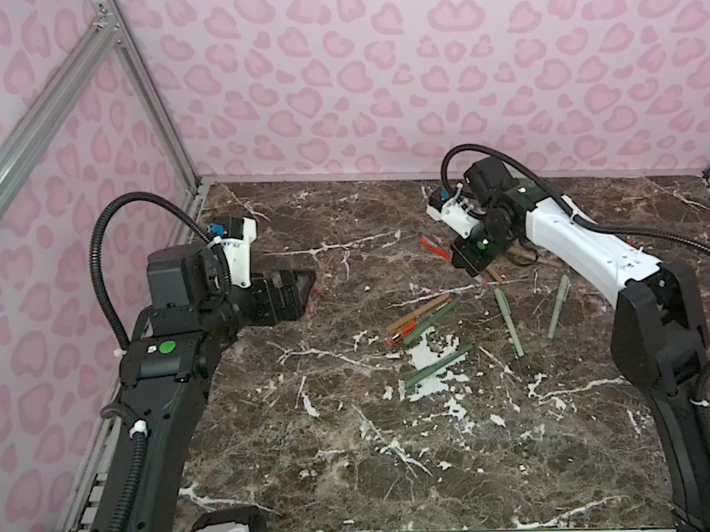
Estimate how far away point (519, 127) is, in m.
1.175
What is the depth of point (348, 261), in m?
1.092
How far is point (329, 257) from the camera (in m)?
1.096
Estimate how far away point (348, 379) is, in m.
0.931
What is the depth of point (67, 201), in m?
0.869
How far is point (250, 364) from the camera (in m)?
0.953
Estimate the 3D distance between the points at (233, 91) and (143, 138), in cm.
20.1
